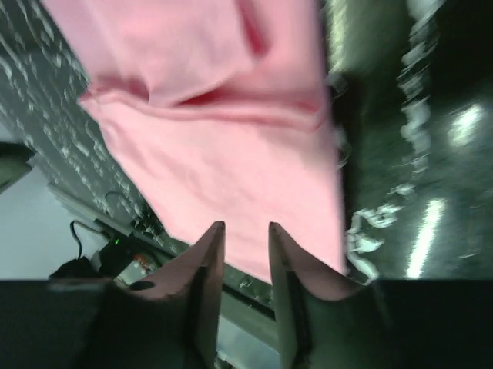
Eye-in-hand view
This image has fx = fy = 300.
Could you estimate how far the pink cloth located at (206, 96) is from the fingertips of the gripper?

The fingertips are 3.1 in from the pink cloth located at (206, 96).

